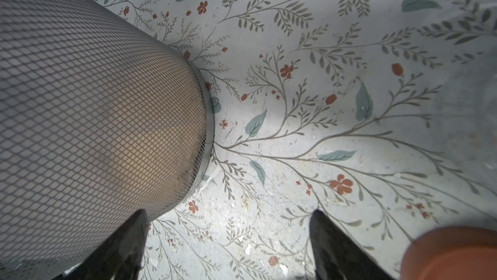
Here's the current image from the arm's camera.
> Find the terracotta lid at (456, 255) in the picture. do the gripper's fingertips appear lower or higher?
higher
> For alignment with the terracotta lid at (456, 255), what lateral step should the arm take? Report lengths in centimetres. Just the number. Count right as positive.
+13.4
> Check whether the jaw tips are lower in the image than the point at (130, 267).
no
